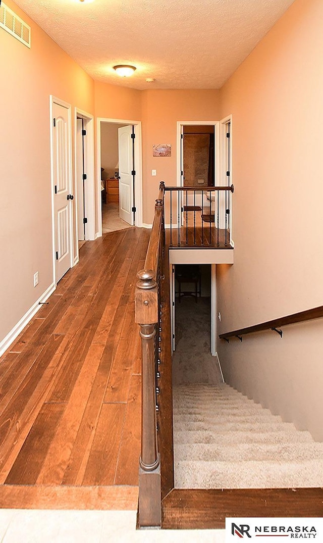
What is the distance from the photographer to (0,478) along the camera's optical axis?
2236 mm

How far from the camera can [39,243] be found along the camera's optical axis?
4816 mm

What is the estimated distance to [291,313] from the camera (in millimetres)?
4090

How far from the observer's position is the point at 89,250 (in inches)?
290

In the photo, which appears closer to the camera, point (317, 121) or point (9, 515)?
point (9, 515)

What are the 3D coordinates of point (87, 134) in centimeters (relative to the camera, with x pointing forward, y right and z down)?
(776, -124, -227)

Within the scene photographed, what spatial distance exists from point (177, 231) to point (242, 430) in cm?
557

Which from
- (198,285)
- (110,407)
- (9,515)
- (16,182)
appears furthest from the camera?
(198,285)

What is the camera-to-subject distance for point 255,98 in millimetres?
5508

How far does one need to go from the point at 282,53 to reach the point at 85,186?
4.41 m

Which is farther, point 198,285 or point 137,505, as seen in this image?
point 198,285

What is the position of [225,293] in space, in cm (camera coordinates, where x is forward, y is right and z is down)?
(779, 107, 36)

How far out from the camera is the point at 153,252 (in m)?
2.43

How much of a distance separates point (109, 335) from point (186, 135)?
1006 cm

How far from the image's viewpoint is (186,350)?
917 centimetres

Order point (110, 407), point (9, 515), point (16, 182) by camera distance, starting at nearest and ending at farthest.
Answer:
point (9, 515), point (110, 407), point (16, 182)

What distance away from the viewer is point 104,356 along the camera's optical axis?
358cm

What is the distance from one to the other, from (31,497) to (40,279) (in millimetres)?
2997

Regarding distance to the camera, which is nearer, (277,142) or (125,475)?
(125,475)

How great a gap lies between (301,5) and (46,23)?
2420mm

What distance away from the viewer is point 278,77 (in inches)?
175

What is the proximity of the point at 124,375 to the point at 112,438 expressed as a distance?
0.78 m

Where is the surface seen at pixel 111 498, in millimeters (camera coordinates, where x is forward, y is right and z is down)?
(2107, -227, 1023)
